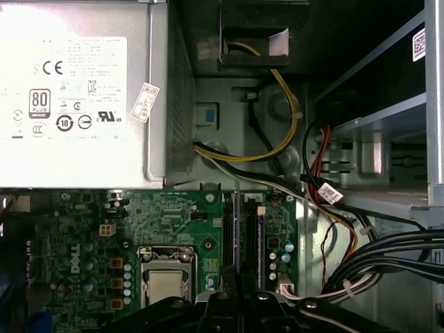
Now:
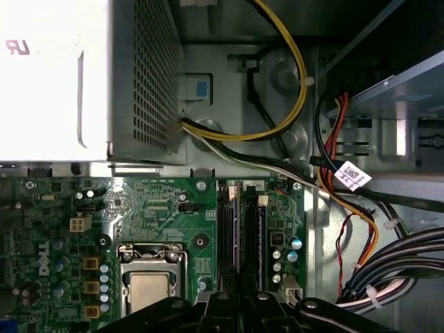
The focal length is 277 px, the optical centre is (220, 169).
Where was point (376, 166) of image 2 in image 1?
[356, 182]
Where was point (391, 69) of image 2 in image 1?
[360, 111]
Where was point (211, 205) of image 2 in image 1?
[218, 213]
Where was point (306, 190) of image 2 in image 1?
[297, 202]
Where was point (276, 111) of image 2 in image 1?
[272, 134]
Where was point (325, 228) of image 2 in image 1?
[313, 234]
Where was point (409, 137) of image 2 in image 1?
[384, 157]
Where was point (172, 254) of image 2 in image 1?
[184, 256]
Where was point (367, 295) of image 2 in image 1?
[343, 287]
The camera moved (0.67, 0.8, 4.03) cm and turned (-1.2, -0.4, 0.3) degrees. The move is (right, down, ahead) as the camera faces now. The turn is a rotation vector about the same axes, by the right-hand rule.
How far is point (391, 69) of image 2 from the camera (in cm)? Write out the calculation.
Same point in image 1: (360, 111)
Lens distortion: small
Corrected for the turn = (360, 111) rotated by (1.2, 0.4, -0.3) degrees = (363, 104)
Disparity in y = 104 - 69 = 35 px
Pixels from centre = 104 - 169 = -65 px
Depth = (focal length × move down - pixels from centre × move ahead) / disparity = (277 × 0.8 - (-65) × 4.03) / 35 = (221.6 - (-261.95)) / 35 = 483.55 / 35 = 13.8 cm
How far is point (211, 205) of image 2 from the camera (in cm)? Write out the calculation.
Same point in image 1: (218, 213)
Lens distortion: small
Corrected for the turn = (218, 213) rotated by (1.2, 0.4, -0.3) degrees = (220, 207)
Disparity in x = 220 - 211 = 9 px, too small to triangulate
Estimated depth ≈ 21.1 cm
